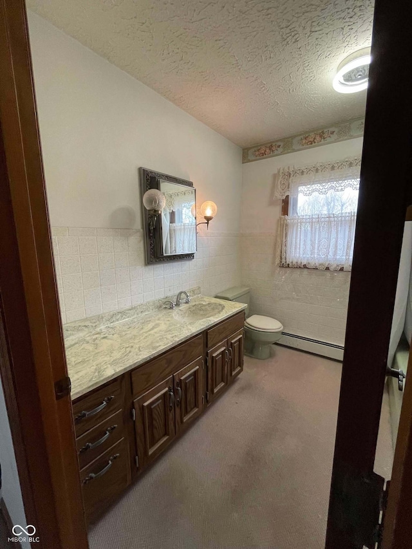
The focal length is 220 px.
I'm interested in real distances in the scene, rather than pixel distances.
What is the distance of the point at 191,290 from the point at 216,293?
48 cm

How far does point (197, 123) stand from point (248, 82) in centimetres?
64

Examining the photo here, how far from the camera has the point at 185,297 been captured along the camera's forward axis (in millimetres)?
2078

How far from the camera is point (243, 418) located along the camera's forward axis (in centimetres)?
173

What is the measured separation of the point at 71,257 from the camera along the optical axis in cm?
133

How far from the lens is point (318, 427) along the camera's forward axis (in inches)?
64.8

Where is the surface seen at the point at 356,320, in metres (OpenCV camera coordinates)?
(0.23, 0.07, 0.34)

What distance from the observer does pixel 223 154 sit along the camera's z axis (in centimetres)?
248

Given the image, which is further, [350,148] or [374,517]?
[350,148]

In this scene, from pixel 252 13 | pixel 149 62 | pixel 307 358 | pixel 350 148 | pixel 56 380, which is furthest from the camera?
pixel 307 358

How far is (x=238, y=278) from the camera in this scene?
9.93 feet

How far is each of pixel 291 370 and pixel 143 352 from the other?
1.80 meters

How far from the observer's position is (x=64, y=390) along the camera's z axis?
2.18 ft

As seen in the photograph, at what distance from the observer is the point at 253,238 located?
9.45 feet

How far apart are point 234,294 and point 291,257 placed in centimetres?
80

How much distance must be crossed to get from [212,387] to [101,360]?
98 cm

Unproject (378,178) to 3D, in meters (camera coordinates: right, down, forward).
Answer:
(0.24, -0.13, 0.31)

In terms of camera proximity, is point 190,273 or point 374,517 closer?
point 374,517

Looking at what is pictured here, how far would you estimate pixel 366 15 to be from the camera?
1129 millimetres

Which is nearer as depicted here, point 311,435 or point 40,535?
point 40,535

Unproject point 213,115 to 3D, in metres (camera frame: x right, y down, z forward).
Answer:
(0.07, -1.45, 2.03)

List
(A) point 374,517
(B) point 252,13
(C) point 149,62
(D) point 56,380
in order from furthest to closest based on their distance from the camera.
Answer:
1. (C) point 149,62
2. (B) point 252,13
3. (D) point 56,380
4. (A) point 374,517

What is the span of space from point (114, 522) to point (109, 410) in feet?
1.96
